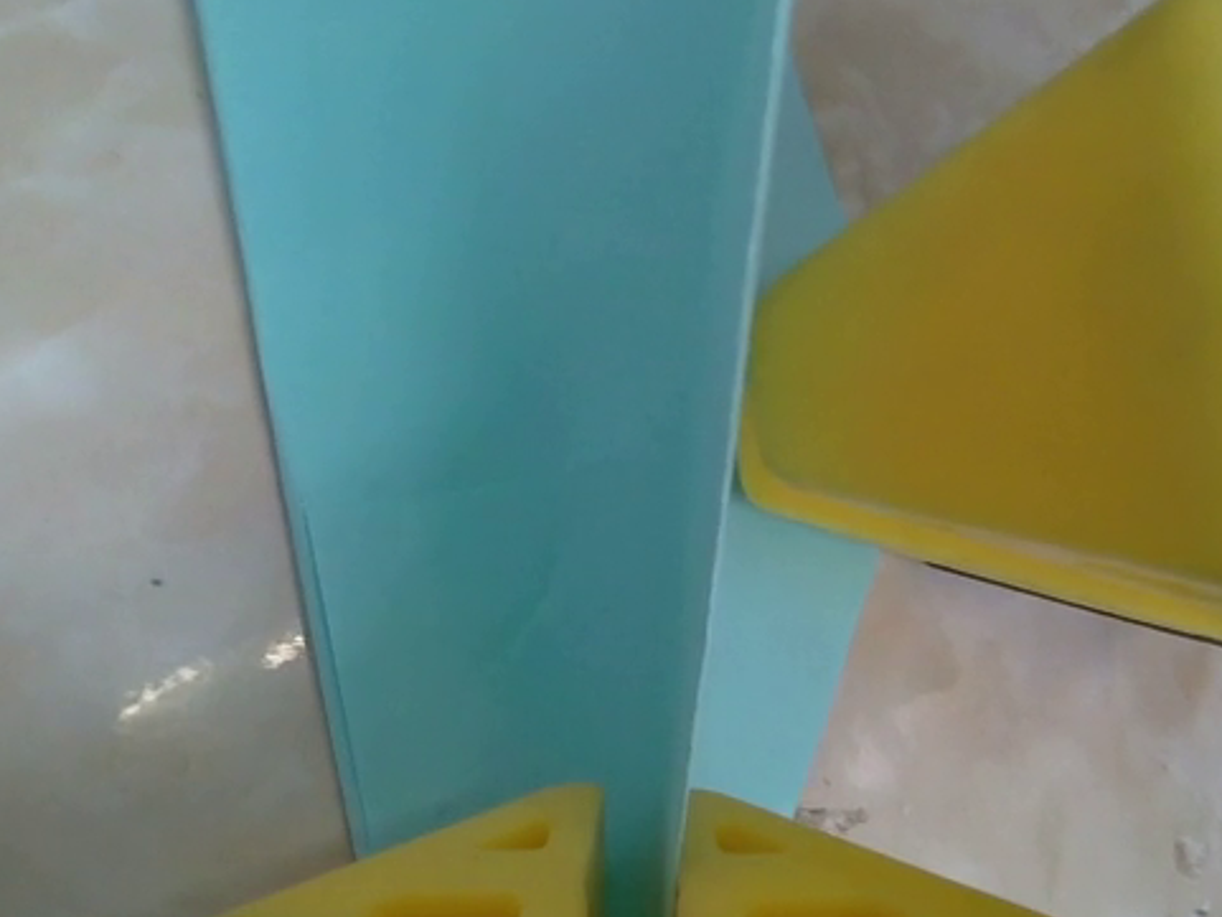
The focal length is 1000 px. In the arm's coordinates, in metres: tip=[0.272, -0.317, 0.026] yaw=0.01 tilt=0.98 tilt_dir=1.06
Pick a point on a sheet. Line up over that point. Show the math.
Sheet: pixel (494, 311)
Going straight down, the gripper lands at: (637, 835)
Gap right in the picture ≈ -0.012 m
Gap up in the picture ≈ 0.056 m
Picture right, in the arm's axes = (cos(yaw), sin(yaw)) = (cos(0.01), sin(0.01)) = (1.000, 0.010)
Picture up, in the arm's axes = (-sin(yaw), cos(yaw)) = (-0.010, 1.000)
Move = gap right × picture right + gap up × picture up = -0.012 × (1.000, 0.010) + 0.056 × (-0.010, 1.000) = (-0.013, 0.056) m
New position = tip + move = (0.272, -0.317) + (-0.013, 0.056) = (0.259, -0.261) m
Distance to move = √((-0.013)² + 0.056²) = 0.057 m
Lined up before the move (within 0.02 m)? 0.057 ≥ 0.02, so no
